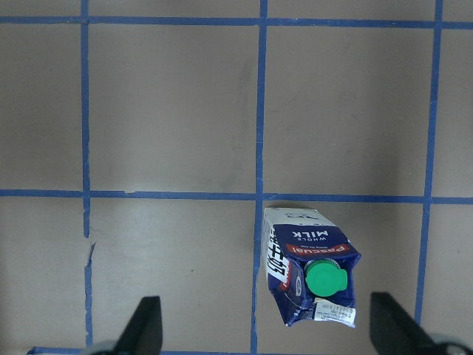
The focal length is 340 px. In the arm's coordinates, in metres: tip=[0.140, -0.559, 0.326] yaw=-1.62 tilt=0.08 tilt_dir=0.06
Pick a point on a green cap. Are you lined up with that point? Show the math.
Green cap: at (326, 279)
Going straight down, the gripper lands at: (249, 211)
Error right in the image: about 0.062 m
Error up in the image: about -0.035 m
Image right, in the arm's axes = (cos(yaw), sin(yaw)) = (cos(-1.62), sin(-1.62)) = (-0.049, -0.999)
Image up, in the arm's axes = (-sin(yaw), cos(yaw)) = (0.999, -0.049)
Move = error right * image right + error up * image up = 0.062 * (-0.049, -0.999) + (-0.035) * (0.999, -0.049) = (-0.038, -0.060) m
Target = tip + move = (0.140, -0.559) + (-0.038, -0.060) = (0.102, -0.619) m
Length of the move = sqrt((-0.038)^2 + (-0.060)^2) = 0.071 m
Lined up (within 0.02 m)? 0.071 >= 0.02, so no
